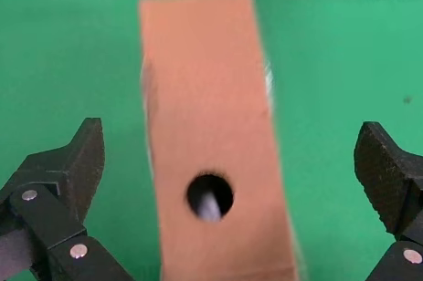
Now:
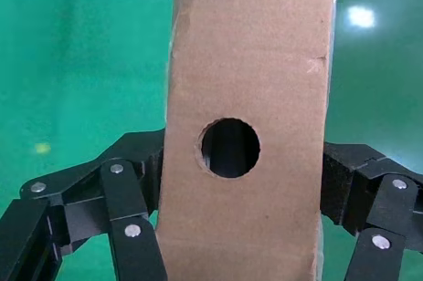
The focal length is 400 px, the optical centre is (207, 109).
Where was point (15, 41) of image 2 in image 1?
out of view
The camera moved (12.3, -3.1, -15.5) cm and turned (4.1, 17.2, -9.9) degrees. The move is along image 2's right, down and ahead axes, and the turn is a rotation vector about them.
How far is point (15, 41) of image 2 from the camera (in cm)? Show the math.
Same point in image 1: out of view, so can't triangulate
Estimated depth ≈ 58.9 cm
